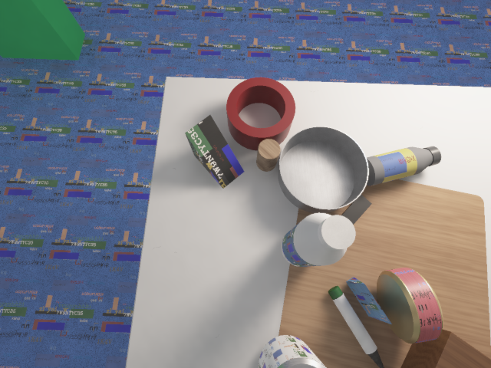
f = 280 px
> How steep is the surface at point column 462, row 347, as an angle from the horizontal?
~0°
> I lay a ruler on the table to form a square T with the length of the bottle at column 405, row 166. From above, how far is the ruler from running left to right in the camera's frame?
~74°
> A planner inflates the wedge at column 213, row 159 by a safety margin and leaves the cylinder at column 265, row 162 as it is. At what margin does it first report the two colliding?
~0.9 inches
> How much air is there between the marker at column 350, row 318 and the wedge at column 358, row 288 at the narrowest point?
~0.6 inches
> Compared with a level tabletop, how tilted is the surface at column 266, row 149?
~0°
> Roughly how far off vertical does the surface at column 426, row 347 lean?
~0°
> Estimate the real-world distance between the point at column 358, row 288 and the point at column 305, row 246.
~5.6 inches
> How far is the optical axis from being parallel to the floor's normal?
~17°
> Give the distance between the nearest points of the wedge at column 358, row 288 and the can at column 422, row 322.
~0.2 inches
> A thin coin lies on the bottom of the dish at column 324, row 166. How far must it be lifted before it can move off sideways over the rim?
~1.6 inches
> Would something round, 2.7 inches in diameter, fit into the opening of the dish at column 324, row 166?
Yes
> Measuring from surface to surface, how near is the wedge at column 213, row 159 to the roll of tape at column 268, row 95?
~1.0 inches
